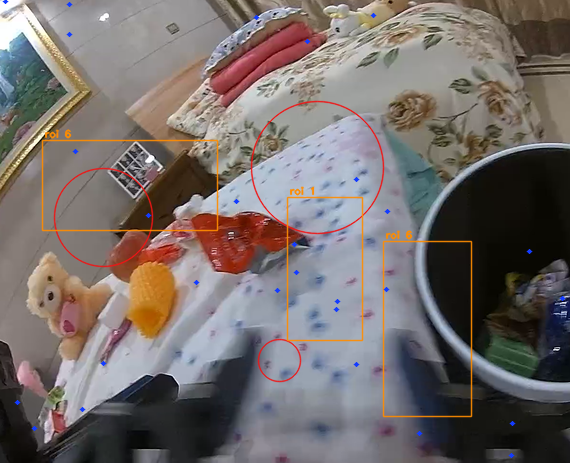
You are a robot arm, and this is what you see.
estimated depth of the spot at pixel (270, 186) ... 369 mm.
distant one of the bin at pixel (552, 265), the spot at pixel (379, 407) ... The bin at pixel (552, 265).
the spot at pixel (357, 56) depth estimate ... 774 mm.
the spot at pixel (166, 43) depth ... 1683 mm.
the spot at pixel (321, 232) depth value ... 240 mm.
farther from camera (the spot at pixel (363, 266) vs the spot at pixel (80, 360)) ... The spot at pixel (80, 360).
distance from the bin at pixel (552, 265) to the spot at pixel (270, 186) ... 335 mm.
